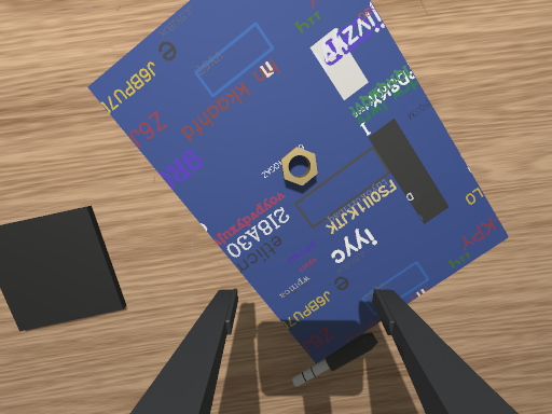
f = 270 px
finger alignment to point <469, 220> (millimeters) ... 109 right, 18 up
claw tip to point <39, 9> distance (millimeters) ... 217
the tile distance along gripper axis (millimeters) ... 39
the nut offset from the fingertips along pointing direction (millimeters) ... 43
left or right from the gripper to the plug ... right
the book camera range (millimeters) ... 156
